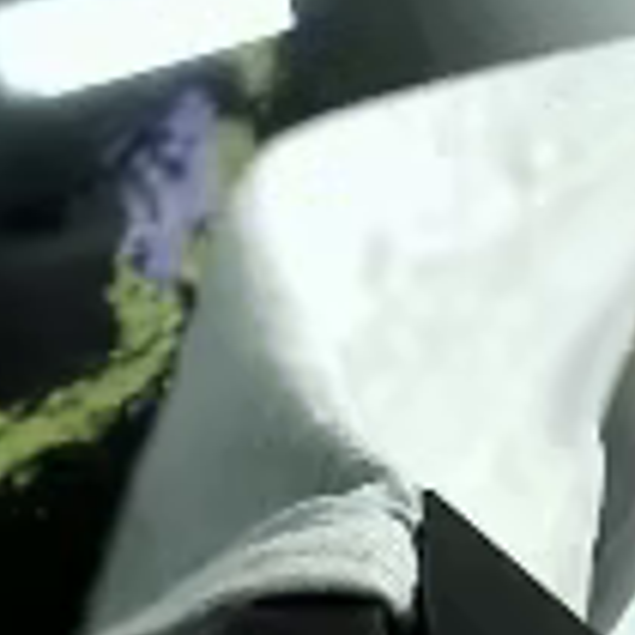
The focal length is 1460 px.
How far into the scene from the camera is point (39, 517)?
0.487 m

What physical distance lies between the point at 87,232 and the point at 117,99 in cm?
6.1

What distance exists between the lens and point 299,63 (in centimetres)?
67.3

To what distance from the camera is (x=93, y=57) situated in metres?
0.559

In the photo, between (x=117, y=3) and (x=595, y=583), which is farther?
(x=595, y=583)

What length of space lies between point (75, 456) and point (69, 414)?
0.015 metres

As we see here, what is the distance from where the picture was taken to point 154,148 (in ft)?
1.887

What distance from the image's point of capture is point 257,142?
0.631m

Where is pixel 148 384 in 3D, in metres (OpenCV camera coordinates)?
(-0.062, 0.025, 0.543)

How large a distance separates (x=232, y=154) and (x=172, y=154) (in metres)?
0.040

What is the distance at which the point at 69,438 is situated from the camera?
19.88 inches

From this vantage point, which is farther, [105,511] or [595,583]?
[595,583]

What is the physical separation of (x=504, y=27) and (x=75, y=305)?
1.397 feet

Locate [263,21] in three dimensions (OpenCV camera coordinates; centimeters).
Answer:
(-2.4, -13.3, 65.7)

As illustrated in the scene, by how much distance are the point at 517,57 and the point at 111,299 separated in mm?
407

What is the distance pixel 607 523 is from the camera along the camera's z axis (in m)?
0.835

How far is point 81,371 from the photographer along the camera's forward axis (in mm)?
516

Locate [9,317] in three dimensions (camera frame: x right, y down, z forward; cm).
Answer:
(-10.3, 0.0, 49.5)

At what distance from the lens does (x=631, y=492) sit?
86.8cm

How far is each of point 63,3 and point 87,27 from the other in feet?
0.044

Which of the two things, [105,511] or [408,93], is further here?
[408,93]
